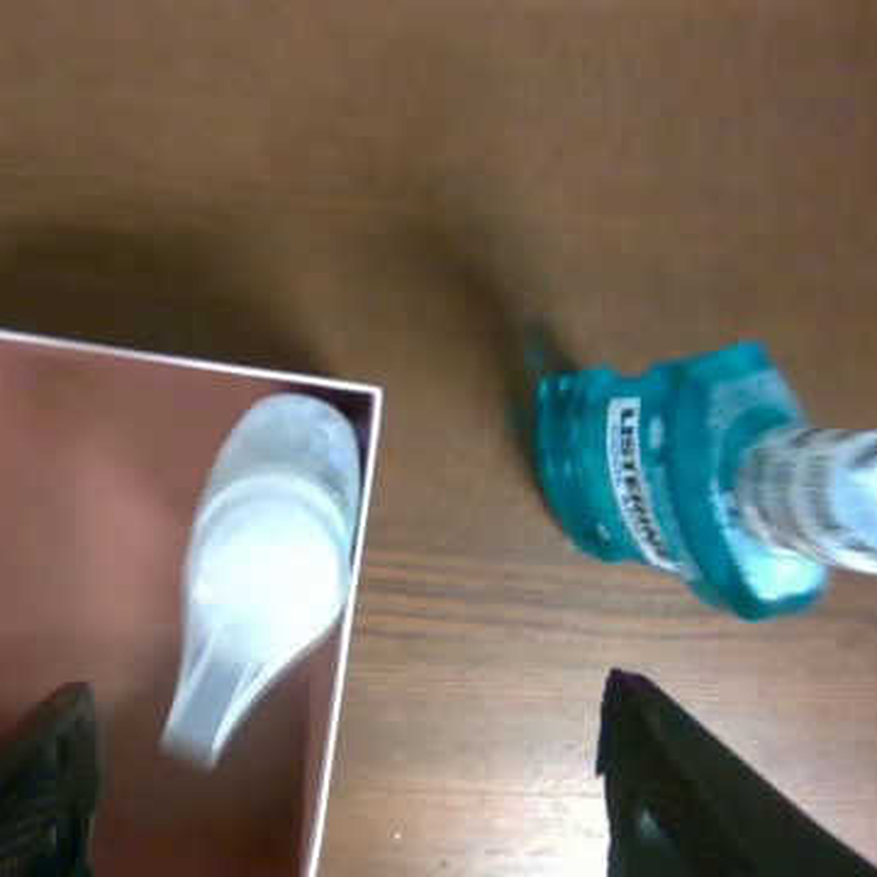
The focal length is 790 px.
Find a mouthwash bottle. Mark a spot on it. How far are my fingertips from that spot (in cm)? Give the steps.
Where the fingertips would meet: pixel (320, 726), depth ~ 9.5 cm
Mouthwash bottle: pixel (705, 488), depth ~ 20.9 cm
Ahead = object depth - fingertip depth = 20.9 - 9.5 = 11.4 cm
Right of the fingertips ~ 10.2 cm
Down from the fingertips ~ -2.1 cm
Straight-line distance = sqrt(ahead**2 + right**2 + down**2) = sqrt(11.4**2 + 10.2**2 + (-2.1)**2) = 15.4 cm
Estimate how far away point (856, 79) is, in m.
0.35
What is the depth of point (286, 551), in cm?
16.9
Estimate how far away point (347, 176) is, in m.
0.34
